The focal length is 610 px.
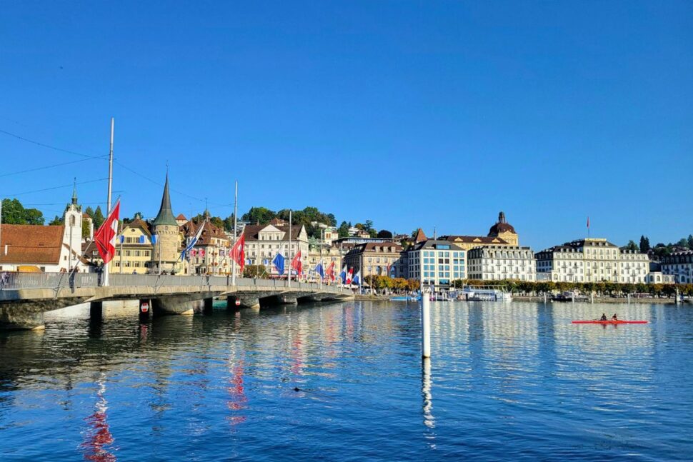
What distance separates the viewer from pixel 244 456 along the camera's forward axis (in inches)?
655

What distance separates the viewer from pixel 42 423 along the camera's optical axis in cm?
1981

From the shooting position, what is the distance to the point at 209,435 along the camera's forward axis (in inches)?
734

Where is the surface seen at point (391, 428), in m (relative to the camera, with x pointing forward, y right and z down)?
(19.70, 1.46, 6.33)

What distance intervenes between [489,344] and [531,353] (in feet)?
18.4

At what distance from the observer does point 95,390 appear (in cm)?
2517

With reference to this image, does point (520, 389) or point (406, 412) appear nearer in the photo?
point (406, 412)

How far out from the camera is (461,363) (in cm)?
3475

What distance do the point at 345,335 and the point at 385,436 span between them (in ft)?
113

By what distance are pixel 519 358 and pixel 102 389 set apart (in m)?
23.9

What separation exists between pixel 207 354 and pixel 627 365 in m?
24.8

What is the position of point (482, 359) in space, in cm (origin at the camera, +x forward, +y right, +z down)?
(3669, 813, 768)

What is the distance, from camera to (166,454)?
54.9ft

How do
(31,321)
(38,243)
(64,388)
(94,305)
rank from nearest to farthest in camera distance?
(64,388) < (31,321) < (94,305) < (38,243)

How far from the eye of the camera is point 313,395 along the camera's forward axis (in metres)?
24.9

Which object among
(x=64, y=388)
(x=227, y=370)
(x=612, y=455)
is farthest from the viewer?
(x=227, y=370)

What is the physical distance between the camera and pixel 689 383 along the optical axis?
29.2m

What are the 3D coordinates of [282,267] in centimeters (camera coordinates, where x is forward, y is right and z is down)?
(7569, -788, 449)

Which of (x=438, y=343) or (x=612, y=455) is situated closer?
(x=612, y=455)

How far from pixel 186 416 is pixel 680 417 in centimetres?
1725

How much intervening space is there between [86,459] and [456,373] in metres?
19.2

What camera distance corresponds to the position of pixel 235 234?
71.0 metres

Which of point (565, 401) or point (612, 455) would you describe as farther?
point (565, 401)
